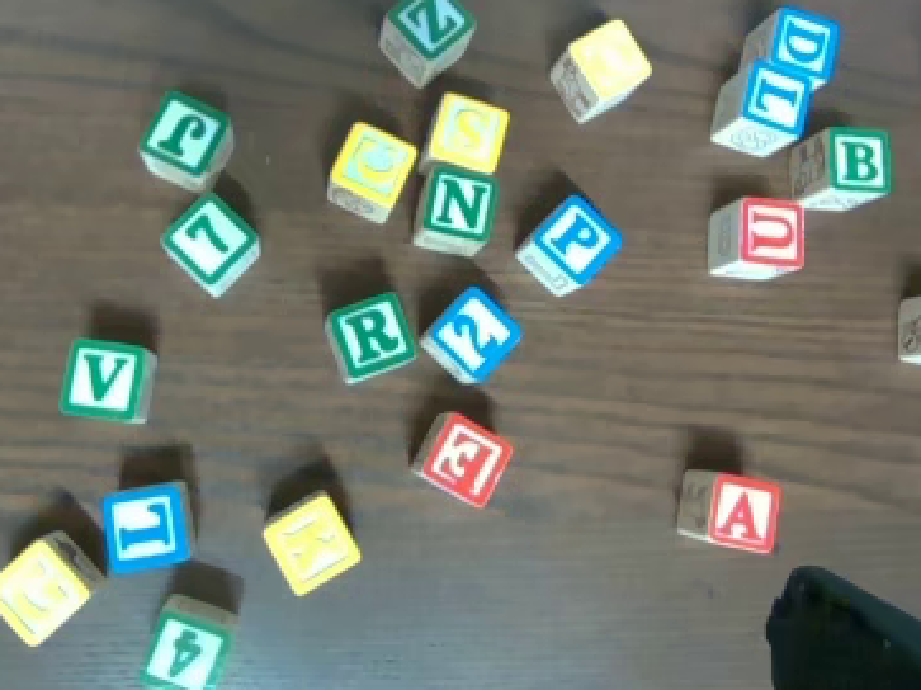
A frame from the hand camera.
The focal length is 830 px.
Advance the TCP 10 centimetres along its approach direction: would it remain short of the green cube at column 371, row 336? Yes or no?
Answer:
yes
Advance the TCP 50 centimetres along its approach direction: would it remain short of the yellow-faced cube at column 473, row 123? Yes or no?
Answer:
no
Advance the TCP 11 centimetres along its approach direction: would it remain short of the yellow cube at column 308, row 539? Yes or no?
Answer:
yes
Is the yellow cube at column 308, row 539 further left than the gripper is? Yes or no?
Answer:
yes
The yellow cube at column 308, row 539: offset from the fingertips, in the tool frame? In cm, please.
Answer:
2.4 centimetres left, 15.0 centimetres down, 18.8 centimetres forward
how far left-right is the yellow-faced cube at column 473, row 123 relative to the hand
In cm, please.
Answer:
4.5 centimetres right
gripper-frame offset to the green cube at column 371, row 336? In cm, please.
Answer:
0.1 centimetres right, 8.3 centimetres down, 23.5 centimetres forward
